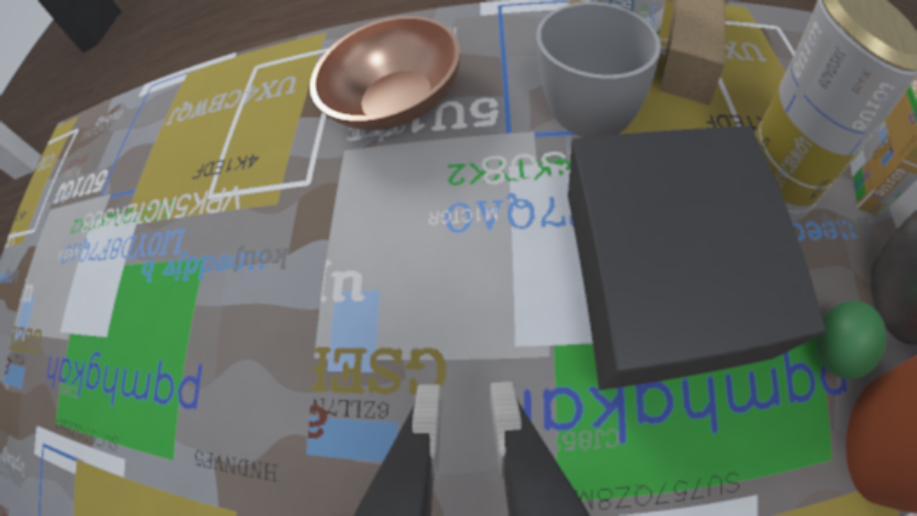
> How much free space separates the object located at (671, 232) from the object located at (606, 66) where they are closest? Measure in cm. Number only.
3.1
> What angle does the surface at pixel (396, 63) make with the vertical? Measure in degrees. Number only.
54
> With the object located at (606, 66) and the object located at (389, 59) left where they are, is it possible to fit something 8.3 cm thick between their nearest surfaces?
No
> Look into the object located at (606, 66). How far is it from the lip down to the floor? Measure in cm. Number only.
5.6
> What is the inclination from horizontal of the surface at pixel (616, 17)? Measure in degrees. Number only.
89
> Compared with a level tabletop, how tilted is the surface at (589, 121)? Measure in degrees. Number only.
80
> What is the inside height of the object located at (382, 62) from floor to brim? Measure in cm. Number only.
3.2
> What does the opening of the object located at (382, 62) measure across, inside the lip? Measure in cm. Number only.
9.5
